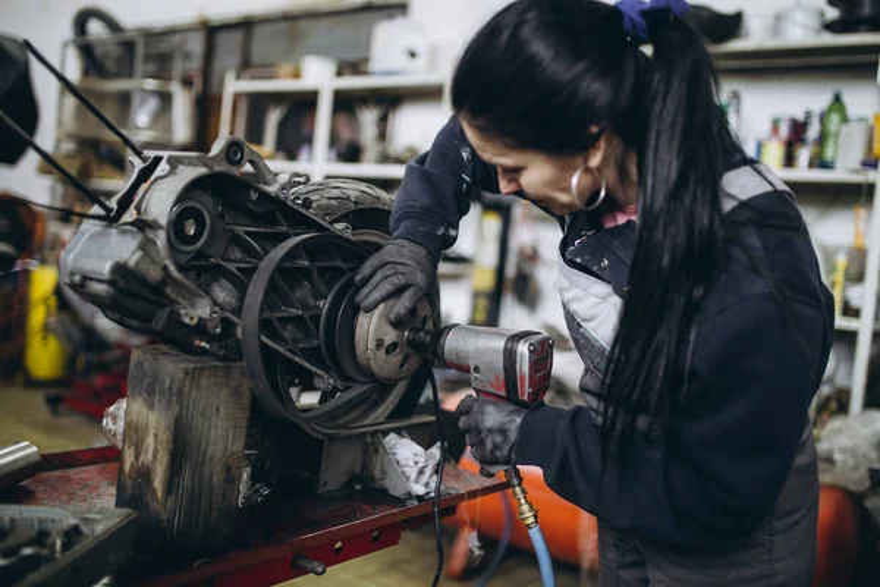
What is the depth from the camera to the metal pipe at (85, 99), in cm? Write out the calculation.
Edge pixels: (22, 40), (146, 161)
True size across the view ≈ 24.9 cm
Apparent size = √((146 - 22)² + (161 - 40)²) = 173 px
Focal length ≈ 710 px
Distance = focal length × true size / apparent size = 710 × 24.9 / 173 = 102.2 cm
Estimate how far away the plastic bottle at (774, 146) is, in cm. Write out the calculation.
Edge pixels: (776, 117), (773, 169)
True size across the view ≈ 20.9 cm
Apparent size = √((776 - 773)² + (169 - 117)²) = 52 px
Distance = focal length × true size / apparent size = 710 × 20.9 / 52 = 285.4 cm
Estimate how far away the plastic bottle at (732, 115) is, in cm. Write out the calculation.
Edge pixels: (734, 88), (734, 134)
True size across the view ≈ 19.3 cm
Apparent size = 134 - 88 = 46 px
Distance = focal length × true size / apparent size = 710 × 19.3 / 46 = 297.9 cm
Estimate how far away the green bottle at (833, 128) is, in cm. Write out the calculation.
Edge pixels: (841, 92), (820, 167)
True size across the view ≈ 29.9 cm
Apparent size = √((841 - 820)² + (167 - 92)²) = 78 px
Distance = focal length × true size / apparent size = 710 × 29.9 / 78 = 272.2 cm
